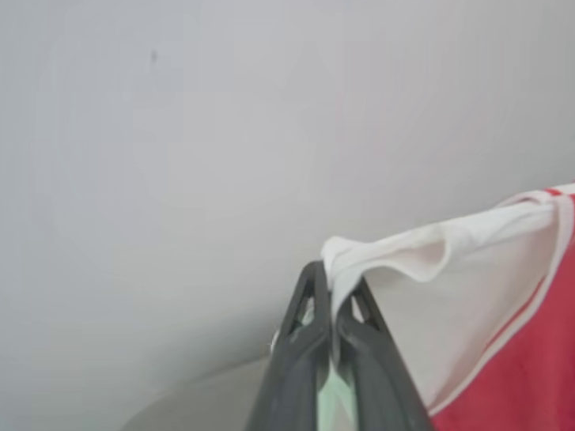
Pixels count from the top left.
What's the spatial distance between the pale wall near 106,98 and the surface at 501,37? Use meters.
About 0.369 meters
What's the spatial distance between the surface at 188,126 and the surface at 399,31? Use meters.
About 0.214 meters
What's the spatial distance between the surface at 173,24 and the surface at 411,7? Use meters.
About 0.199 meters
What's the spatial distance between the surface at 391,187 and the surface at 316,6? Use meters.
About 0.232 meters
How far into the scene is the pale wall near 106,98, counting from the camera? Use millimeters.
About 354 millimeters
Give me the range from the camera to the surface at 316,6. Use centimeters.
About 31.5 centimeters
